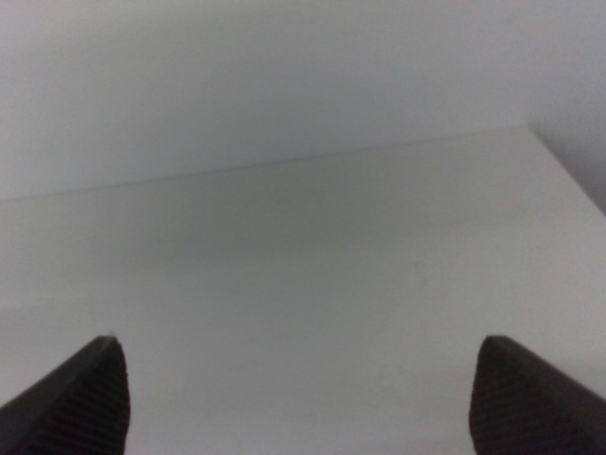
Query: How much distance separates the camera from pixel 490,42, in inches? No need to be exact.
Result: roughly 24 inches
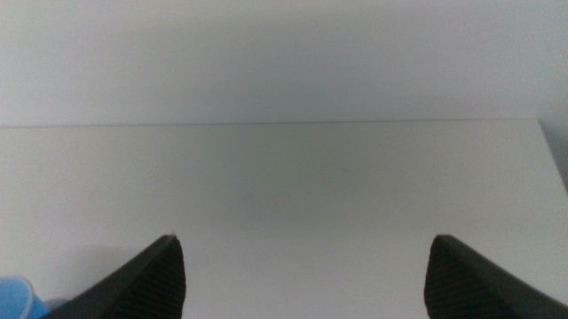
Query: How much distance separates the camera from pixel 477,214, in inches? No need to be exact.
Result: roughly 19 inches
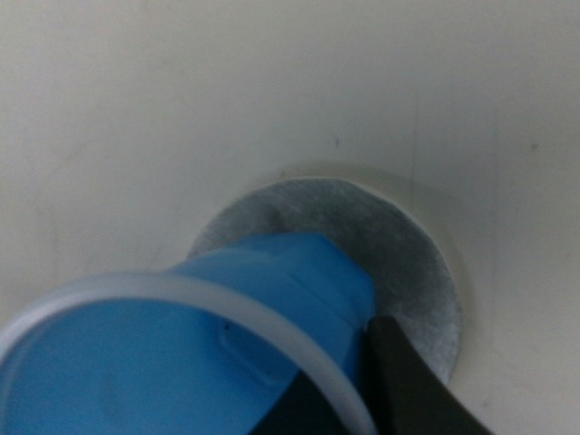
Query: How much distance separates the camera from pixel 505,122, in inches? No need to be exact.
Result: roughly 6 inches
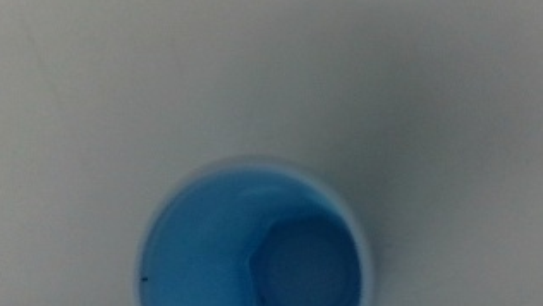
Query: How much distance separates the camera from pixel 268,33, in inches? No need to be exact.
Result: roughly 12 inches
